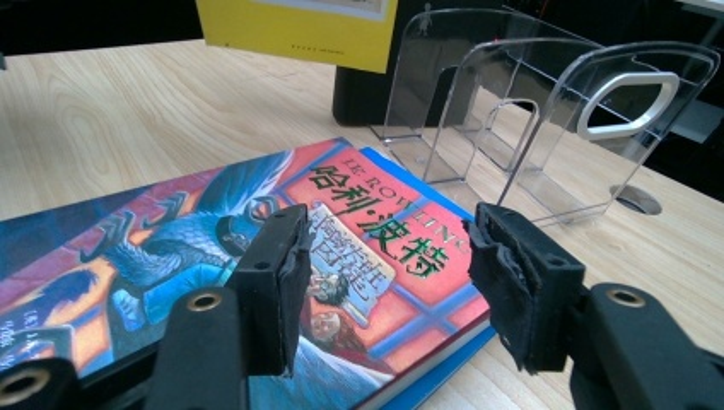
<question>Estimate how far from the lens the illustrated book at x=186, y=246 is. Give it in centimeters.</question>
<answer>18.3</answer>
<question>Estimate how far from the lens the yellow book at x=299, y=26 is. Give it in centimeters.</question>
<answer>29.3</answer>
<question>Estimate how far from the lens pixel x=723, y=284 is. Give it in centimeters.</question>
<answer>28.7</answer>
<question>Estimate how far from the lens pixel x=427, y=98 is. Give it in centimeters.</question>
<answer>36.7</answer>
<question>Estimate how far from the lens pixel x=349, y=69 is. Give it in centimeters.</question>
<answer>35.7</answer>
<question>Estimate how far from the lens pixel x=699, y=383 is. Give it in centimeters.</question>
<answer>4.8</answer>
